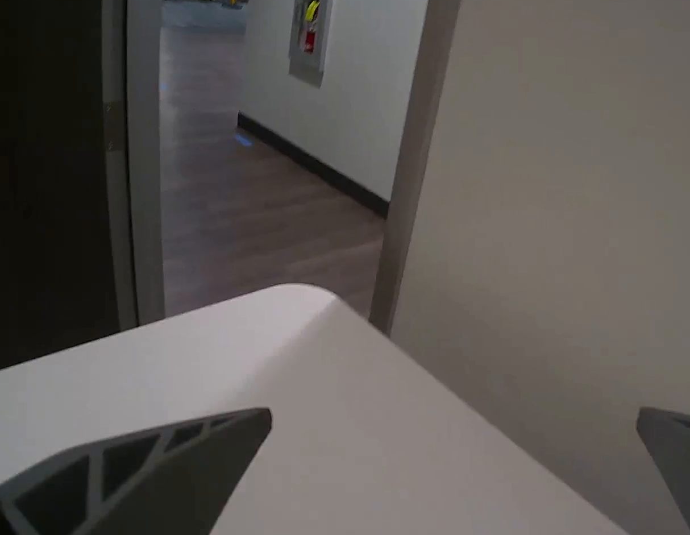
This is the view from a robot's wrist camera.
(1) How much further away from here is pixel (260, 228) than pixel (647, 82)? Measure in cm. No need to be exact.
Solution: 242 centimetres
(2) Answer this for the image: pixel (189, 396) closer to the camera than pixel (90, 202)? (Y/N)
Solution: Y
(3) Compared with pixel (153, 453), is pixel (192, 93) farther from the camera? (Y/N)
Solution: Y
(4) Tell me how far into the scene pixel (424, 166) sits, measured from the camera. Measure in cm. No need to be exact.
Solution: 54 centimetres
